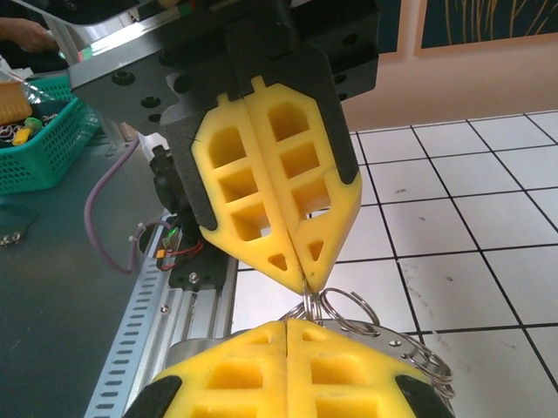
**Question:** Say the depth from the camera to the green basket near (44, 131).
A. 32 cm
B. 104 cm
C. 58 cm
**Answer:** C

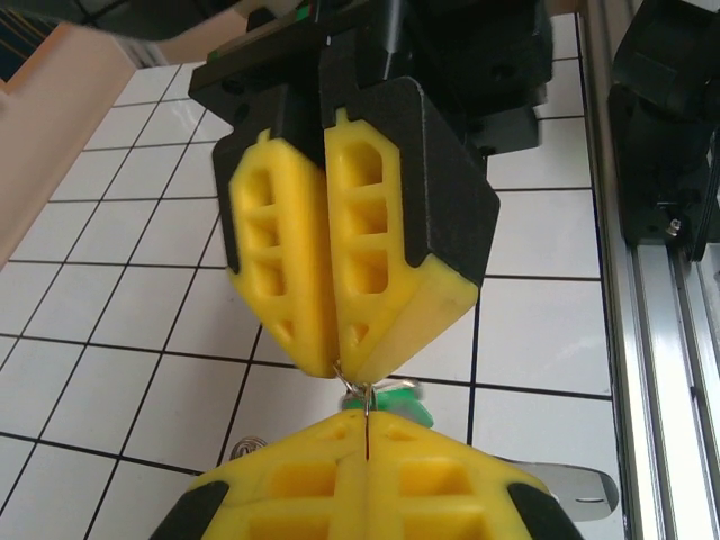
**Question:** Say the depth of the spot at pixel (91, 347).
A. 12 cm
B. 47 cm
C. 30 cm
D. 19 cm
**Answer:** B

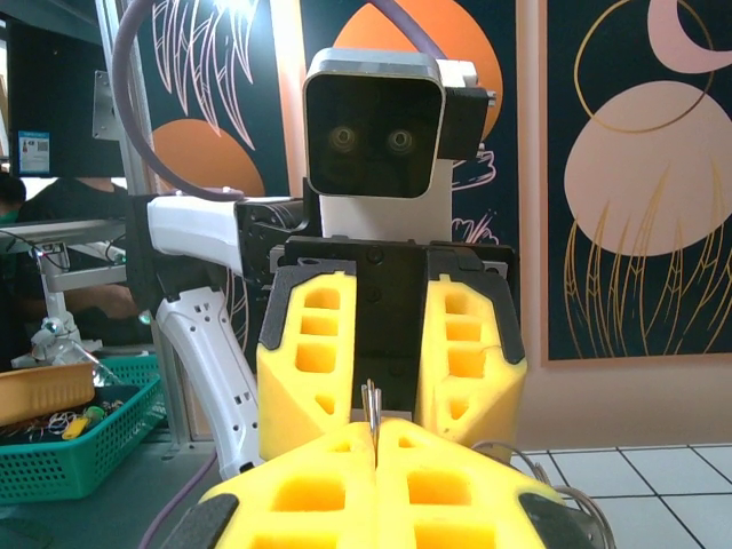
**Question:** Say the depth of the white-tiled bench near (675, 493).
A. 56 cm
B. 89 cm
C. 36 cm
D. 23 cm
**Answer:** A

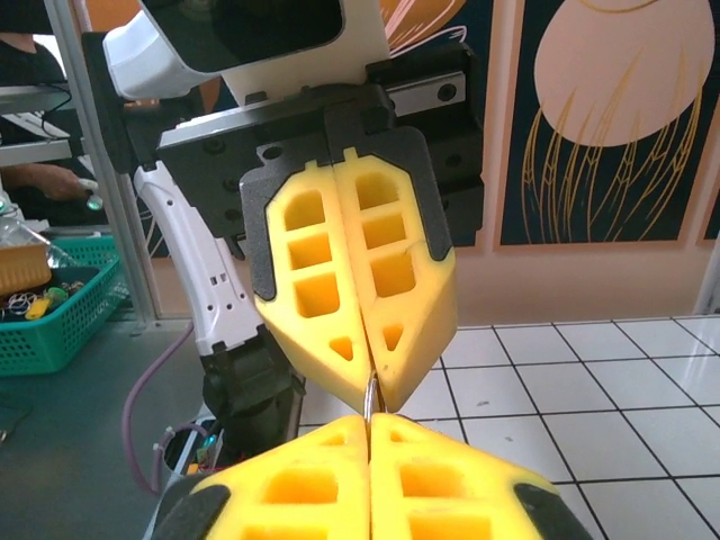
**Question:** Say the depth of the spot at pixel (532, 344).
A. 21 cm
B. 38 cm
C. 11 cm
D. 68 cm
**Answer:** D

